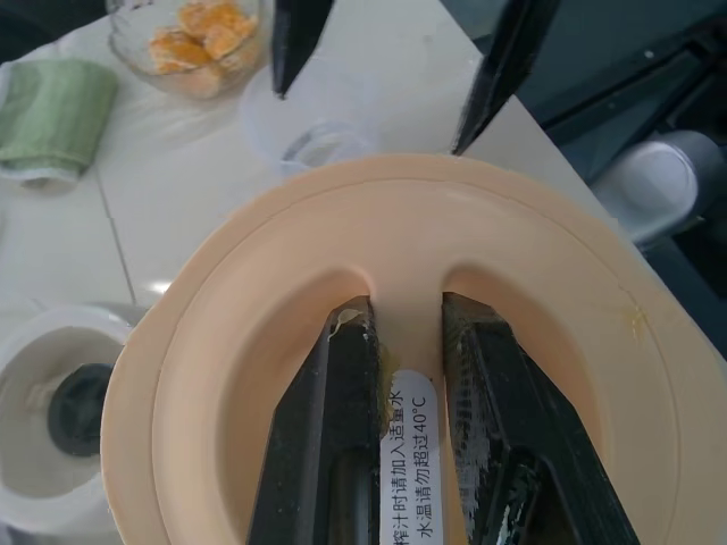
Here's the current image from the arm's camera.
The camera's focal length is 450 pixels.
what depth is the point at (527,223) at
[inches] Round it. 4 in.
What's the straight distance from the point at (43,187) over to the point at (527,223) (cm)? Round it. 50 cm.
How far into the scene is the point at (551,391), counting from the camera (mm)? 69 mm.
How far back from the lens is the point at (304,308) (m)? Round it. 0.10 m.
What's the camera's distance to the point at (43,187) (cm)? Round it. 45 cm.
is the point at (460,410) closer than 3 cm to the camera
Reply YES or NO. NO.
